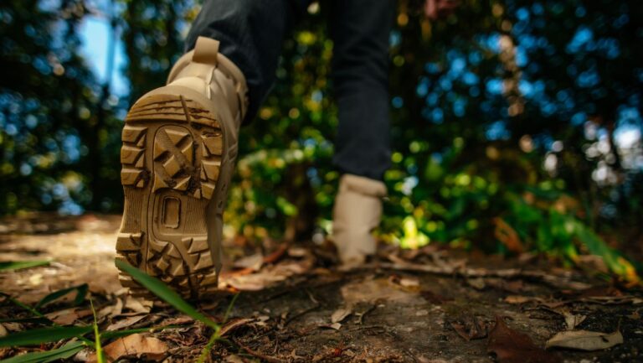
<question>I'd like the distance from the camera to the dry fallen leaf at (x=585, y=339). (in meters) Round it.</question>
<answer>0.47 meters</answer>
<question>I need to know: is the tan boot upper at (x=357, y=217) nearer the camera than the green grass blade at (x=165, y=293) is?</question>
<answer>Nope</answer>
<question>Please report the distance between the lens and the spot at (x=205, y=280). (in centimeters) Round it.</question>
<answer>60 centimeters</answer>
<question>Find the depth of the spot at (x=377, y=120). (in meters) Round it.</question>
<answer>0.92 meters</answer>
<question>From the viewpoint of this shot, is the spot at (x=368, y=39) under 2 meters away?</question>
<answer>Yep</answer>
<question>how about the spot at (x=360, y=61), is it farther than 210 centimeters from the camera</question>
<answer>Nope</answer>
